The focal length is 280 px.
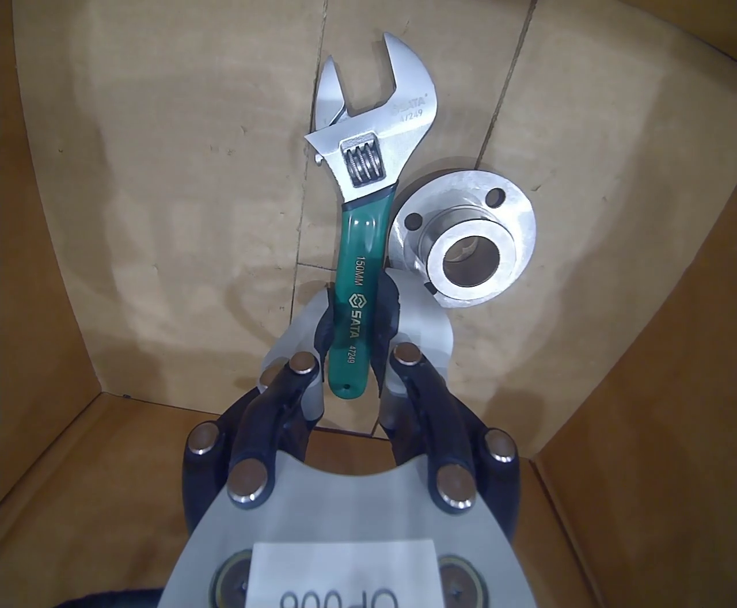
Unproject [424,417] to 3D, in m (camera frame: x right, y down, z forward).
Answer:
(0.018, 0.032, 0.073)

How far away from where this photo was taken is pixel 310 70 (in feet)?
0.310

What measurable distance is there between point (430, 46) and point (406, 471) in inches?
5.09

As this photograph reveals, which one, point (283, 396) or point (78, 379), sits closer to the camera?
point (283, 396)

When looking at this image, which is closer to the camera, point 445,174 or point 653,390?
point 445,174

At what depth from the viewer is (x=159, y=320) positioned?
14.5 cm

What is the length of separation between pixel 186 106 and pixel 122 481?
0.630 ft

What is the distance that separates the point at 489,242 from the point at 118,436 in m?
0.232

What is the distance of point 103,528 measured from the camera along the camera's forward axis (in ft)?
0.417

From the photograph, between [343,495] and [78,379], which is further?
[78,379]

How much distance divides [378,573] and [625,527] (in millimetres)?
178

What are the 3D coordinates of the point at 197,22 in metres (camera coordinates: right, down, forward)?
(-0.055, -0.095, 0.088)

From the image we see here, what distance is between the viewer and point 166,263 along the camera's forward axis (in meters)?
0.130

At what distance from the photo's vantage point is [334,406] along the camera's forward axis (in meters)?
0.179

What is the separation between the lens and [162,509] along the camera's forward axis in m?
0.141

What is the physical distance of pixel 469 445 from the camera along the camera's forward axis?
0.218 ft

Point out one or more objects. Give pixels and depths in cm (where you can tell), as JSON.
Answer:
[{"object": "metal flange", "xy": [463, 237]}, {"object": "wrench", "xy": [365, 155], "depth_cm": 10.4}]

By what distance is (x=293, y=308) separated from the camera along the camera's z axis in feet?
0.459
